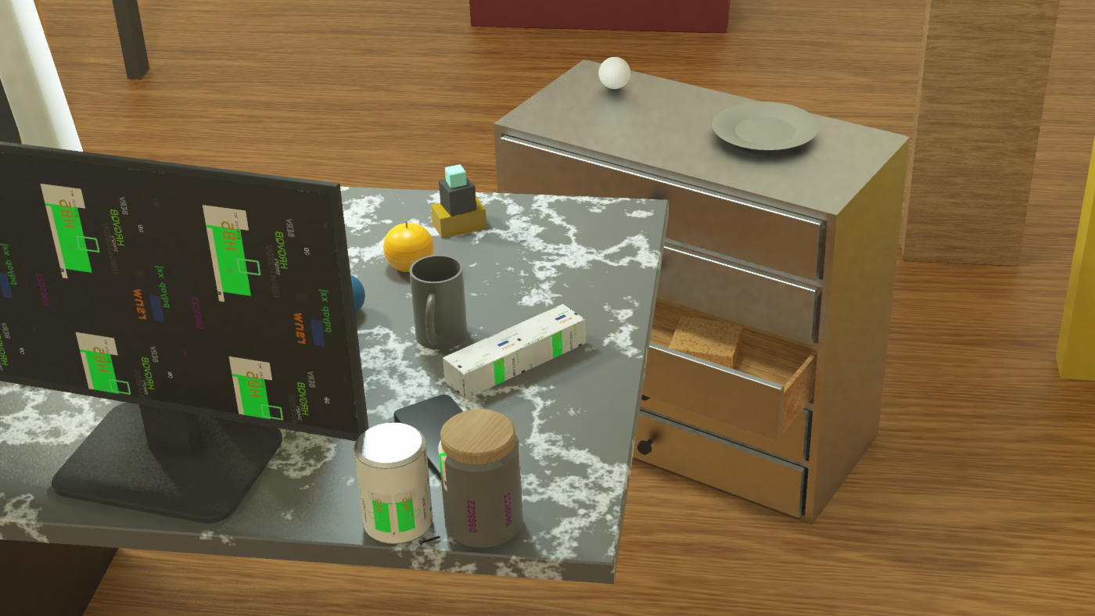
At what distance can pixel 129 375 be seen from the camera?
1.73 m

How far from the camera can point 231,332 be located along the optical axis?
5.411 feet

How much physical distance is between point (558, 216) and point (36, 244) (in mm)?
791

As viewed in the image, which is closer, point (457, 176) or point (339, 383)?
point (339, 383)

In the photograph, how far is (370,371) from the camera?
1.93 metres

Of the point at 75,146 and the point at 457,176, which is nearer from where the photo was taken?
the point at 75,146

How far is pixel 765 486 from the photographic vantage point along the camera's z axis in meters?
2.81

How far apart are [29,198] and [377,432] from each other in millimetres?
431

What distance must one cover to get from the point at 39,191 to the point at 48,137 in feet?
0.99

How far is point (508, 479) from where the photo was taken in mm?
1616

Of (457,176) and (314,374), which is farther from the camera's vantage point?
(457,176)

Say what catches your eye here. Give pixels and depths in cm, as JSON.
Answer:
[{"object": "cube", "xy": [457, 198], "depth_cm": 216.3}, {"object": "jar", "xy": [481, 478], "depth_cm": 159.9}]

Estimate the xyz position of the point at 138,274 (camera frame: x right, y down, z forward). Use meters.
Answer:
(-0.424, -0.034, 1.643)

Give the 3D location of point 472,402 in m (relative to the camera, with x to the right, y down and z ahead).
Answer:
(-0.088, 0.112, 1.869)

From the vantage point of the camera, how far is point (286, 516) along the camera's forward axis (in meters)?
1.71

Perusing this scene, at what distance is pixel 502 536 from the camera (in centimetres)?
164.8

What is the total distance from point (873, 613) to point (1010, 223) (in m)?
1.16

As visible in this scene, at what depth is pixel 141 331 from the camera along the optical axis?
5.531 feet
